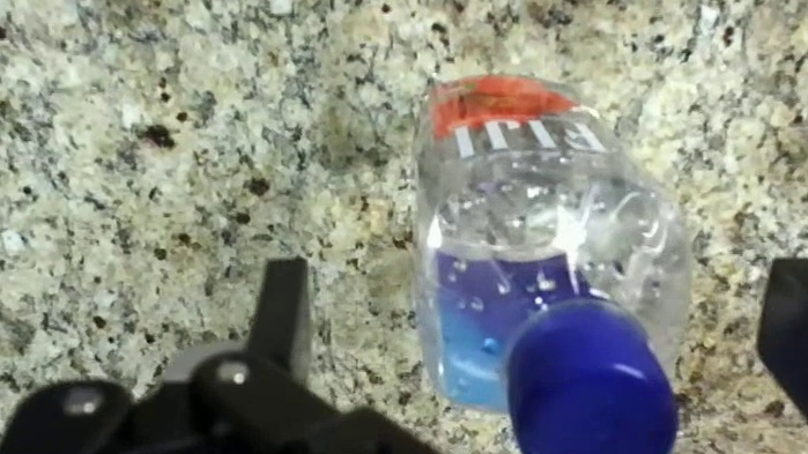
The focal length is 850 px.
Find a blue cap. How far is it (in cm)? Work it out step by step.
Position in the image: (592, 388)
Edges: (506, 384), (669, 384)
Apparent span = 669 − 506 = 163 px
True span ≈ 3.0 cm
Depth = focal length × true span ÷ apparent span = 850 × 3.0 ÷ 163 = 15.6 cm
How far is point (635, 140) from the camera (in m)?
0.319
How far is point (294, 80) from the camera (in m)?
0.315
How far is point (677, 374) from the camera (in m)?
0.352
